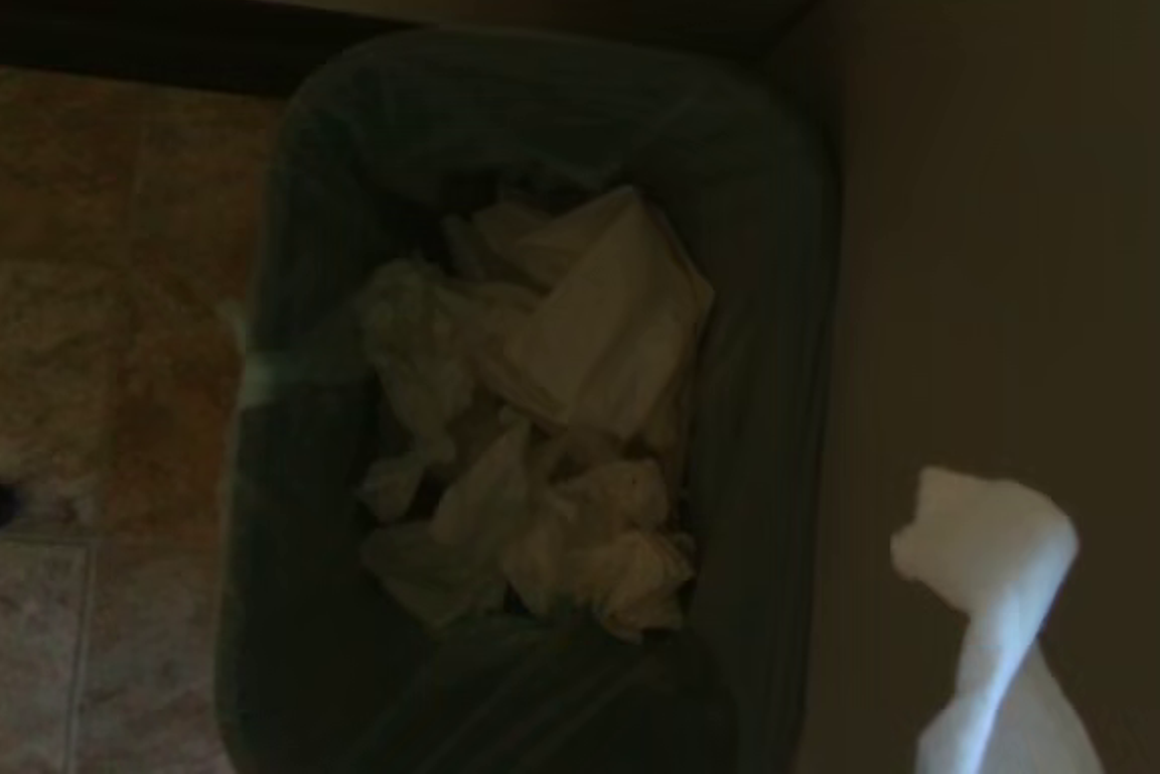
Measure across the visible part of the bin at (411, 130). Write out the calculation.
Physical size ≈ 25.8 cm
Edges: (244, 393), (820, 436)
Size in pixels = √((820 - 244)² + (436 - 393)²) = 578 px
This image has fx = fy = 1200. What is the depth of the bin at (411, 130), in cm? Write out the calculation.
Distance from the camera = focal length × physical size / size in pixels = 1200 × 25.8 / 578 = 53.6 cm
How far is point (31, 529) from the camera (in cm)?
89.9
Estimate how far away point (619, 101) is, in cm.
57.6
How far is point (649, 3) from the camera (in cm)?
67.8
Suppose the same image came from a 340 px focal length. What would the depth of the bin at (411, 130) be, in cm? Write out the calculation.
Distance from the camera = focal length × physical size / size in pixels = 340 × 25.8 / 578 = 15.2 cm
